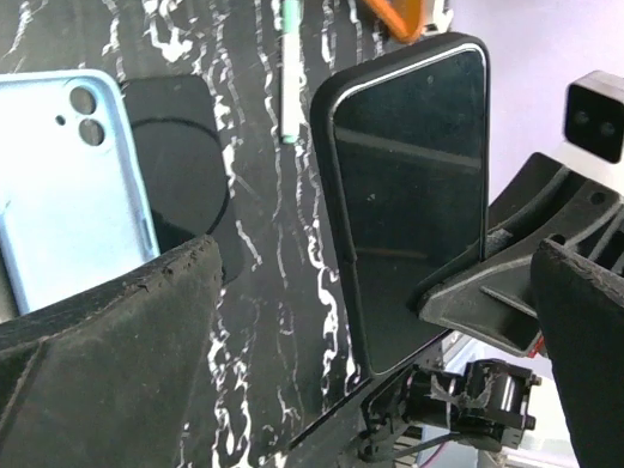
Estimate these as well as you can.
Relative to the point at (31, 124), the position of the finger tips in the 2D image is lower.
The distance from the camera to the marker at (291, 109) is 44 cm.
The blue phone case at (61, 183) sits 21 cm from the gripper's fingertips.
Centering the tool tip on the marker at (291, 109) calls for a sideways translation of 7 cm left.
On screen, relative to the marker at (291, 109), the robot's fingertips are lower.
